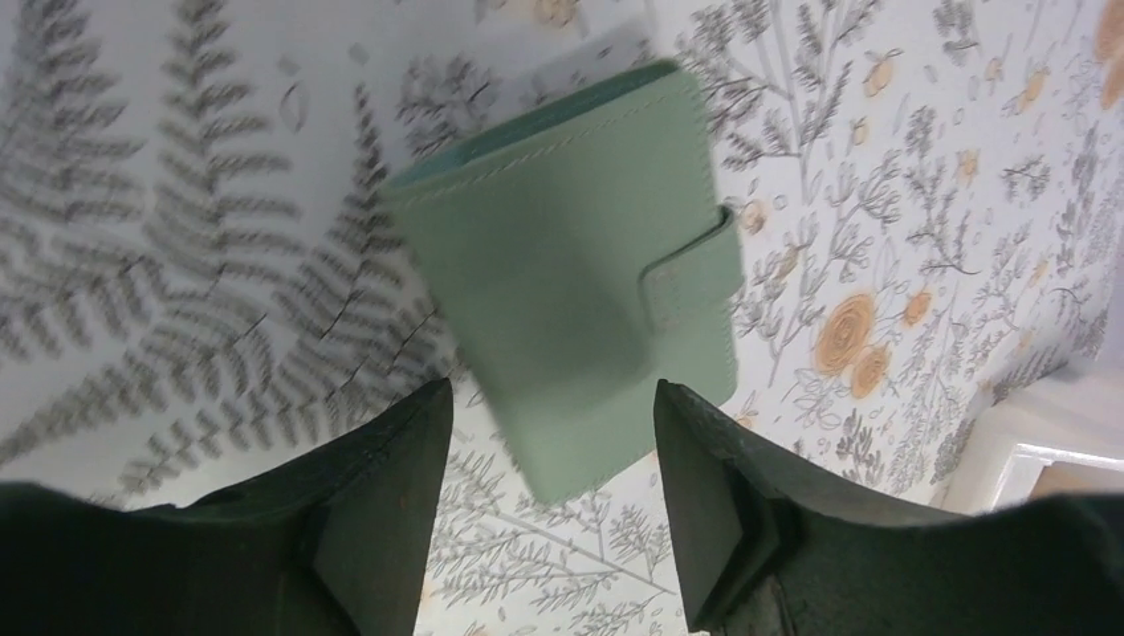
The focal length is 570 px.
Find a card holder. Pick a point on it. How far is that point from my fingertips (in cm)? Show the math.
Where the fingertips would meet: at (556, 396), depth: about 14.9 cm
Card holder: at (567, 228), depth: about 12.9 cm
Ahead = object depth - fingertip depth = 12.9 - 14.9 = -2.0 cm
Right of the fingertips: about 0.3 cm
Down from the fingertips: about -4.0 cm
Total distance = sqrt(ahead^2 + right^2 + down^2) = sqrt((-2.0)^2 + 0.3^2 + (-4.0)^2) = 4.5 cm
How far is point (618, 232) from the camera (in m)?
0.135
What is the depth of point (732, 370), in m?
0.179
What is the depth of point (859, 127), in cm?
20.0
